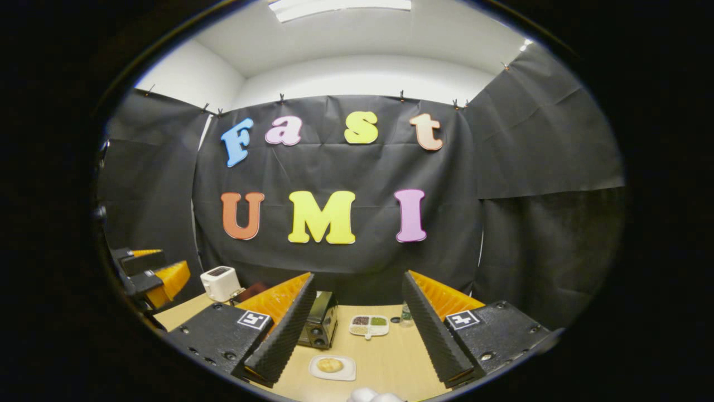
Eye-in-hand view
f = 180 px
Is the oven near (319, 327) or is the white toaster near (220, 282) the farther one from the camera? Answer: The white toaster
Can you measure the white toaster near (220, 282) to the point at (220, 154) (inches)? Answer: 35.8 inches
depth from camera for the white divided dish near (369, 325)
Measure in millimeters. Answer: 583 millimeters
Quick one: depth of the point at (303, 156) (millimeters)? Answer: 958 millimeters
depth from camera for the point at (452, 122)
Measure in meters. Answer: 0.924 meters
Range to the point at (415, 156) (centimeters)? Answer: 93.9 centimeters
